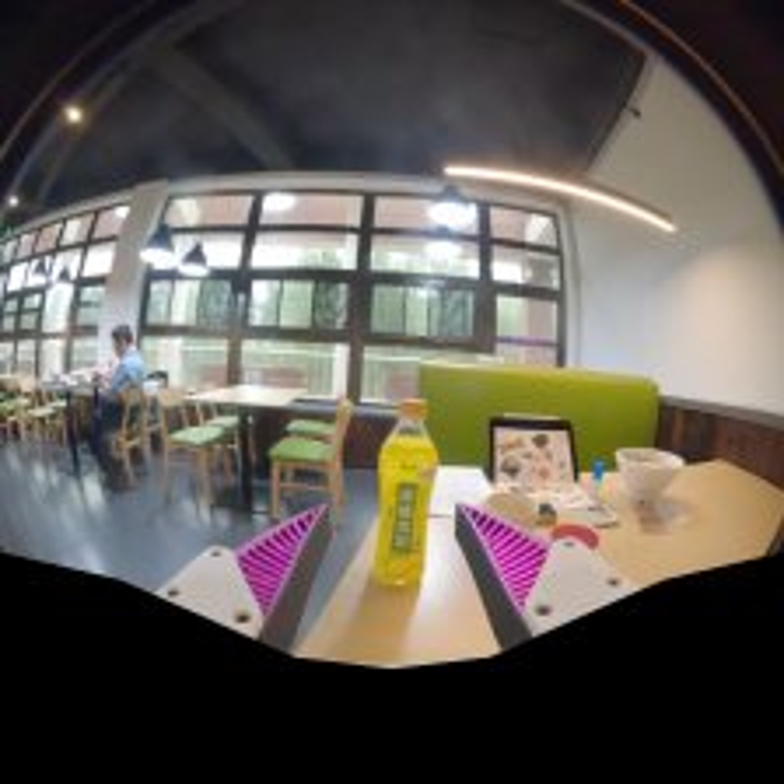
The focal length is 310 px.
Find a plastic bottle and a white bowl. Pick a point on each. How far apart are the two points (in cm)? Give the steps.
Plastic bottle: pixel (407, 460), depth ≈ 29.5 cm
White bowl: pixel (645, 470), depth ≈ 44.7 cm
Difference across the image ≈ 51.6 cm
Depth difference = 44.7 − 29.5 = 15.2 cm
Total distance = √(difference across the image² + depth difference²) = √(51.6² + 15.2²) = 53.8 cm
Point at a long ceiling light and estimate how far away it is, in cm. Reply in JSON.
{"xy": [607, 197], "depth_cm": 86.0}
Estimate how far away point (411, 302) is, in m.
3.081
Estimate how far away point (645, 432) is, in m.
1.146
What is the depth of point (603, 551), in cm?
33.9
